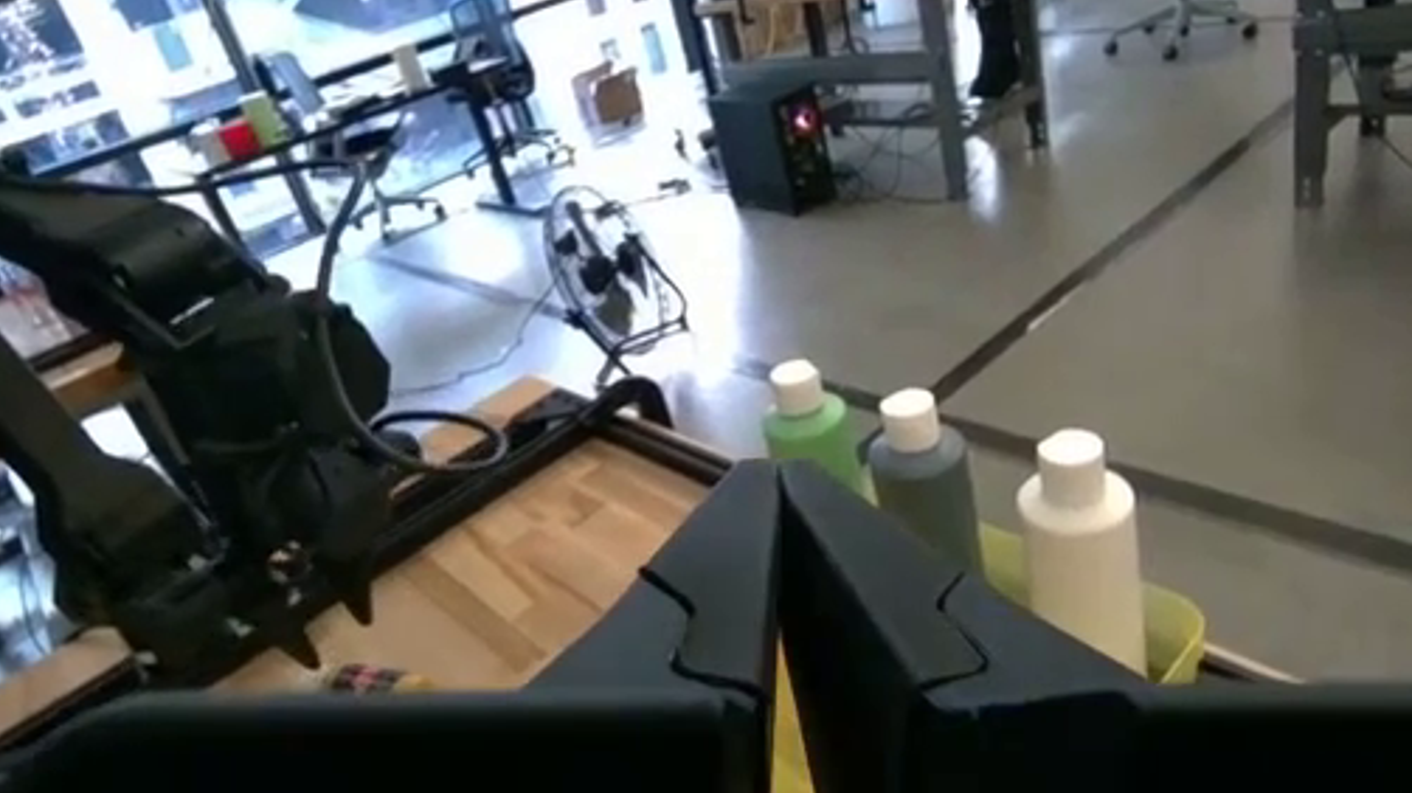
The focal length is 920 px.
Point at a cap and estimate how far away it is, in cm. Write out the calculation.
Position in the image: (1075, 465)
Opposite edges: (1071, 431), (1071, 507)
Span in pixels = 507 - 431 = 76 px
True span ≈ 3.3 cm
Depth = focal length × true span / span in pixels = 920 × 3.3 / 76 = 39.9 cm
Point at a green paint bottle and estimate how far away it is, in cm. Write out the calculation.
Position in the image: (805, 423)
Opposite edges: (765, 440), (847, 420)
Span in pixels = √((847 - 765)² + (440 - 420)²) = 84 px
True span ≈ 4.8 cm
Depth = focal length × true span / span in pixels = 920 × 4.8 / 84 = 52.6 cm
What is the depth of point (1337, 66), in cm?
262.4
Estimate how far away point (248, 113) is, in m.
3.74
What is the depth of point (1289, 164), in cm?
291.4
